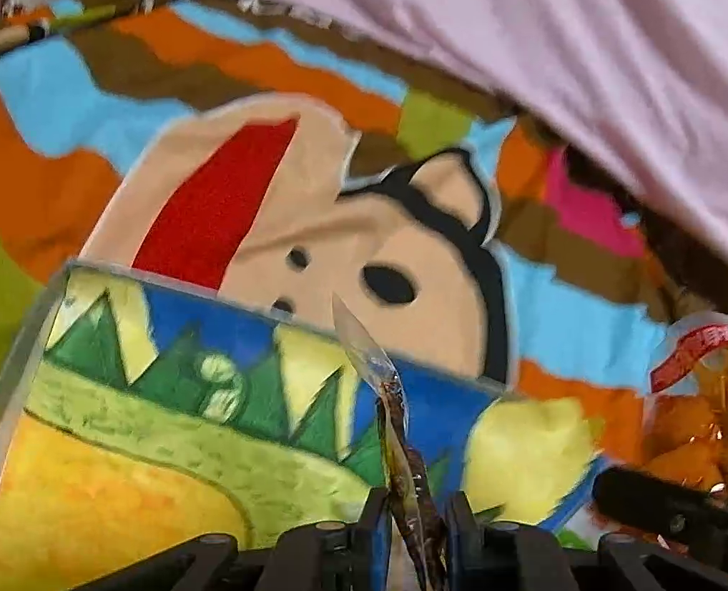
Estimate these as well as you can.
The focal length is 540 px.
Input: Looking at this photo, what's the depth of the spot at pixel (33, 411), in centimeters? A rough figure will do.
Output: 20 centimeters, roughly.
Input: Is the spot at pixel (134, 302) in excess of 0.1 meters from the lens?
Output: Yep.
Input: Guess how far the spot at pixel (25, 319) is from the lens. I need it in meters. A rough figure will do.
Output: It's 0.21 meters away.
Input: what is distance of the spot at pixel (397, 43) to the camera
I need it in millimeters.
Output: Roughly 480 millimeters from the viewpoint.
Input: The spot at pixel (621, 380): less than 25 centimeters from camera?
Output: Nope.
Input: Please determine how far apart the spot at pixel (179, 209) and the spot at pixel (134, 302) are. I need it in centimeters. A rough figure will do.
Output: Just about 7 centimeters.
